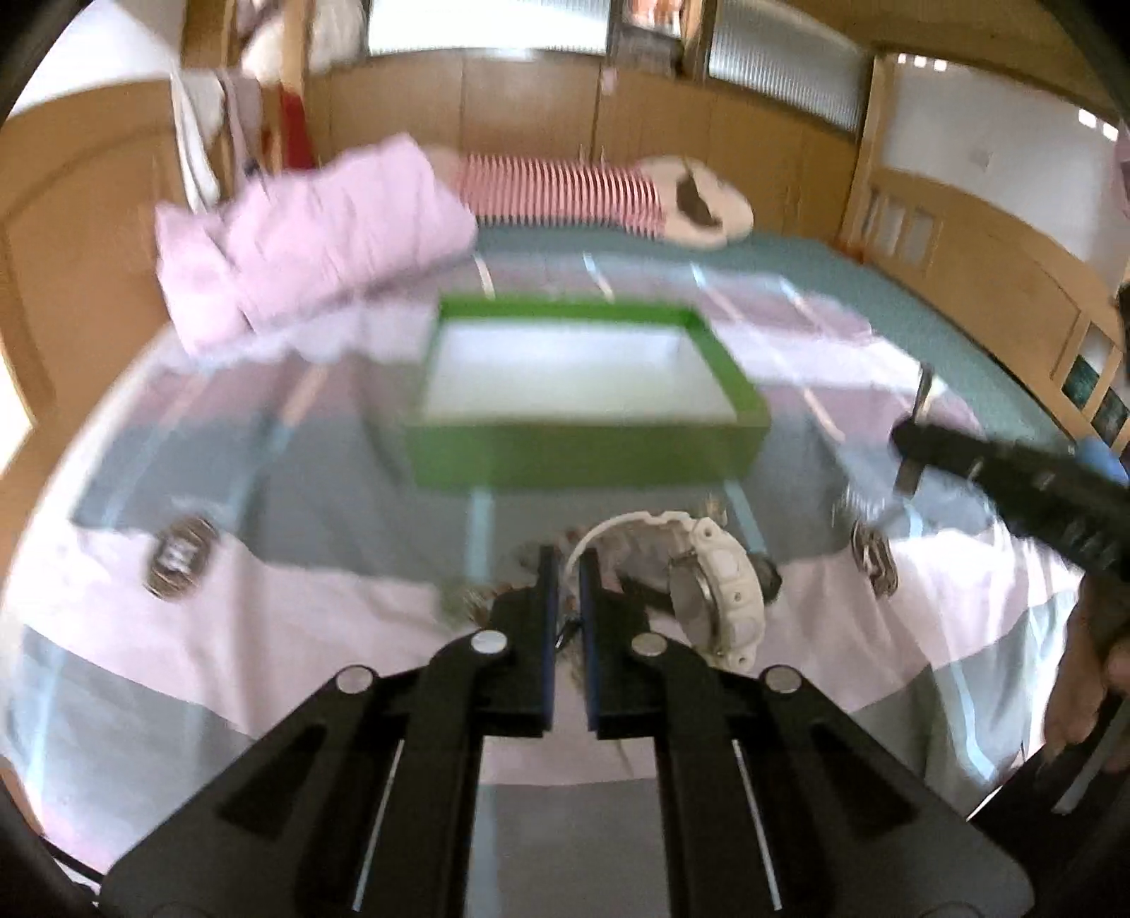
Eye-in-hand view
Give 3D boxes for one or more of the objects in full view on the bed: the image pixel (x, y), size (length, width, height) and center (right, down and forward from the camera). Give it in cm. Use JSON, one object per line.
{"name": "green box", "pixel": [462, 454], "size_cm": [29.2, 21.0, 6.4], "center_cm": [1.4, -7.1, 38.2]}

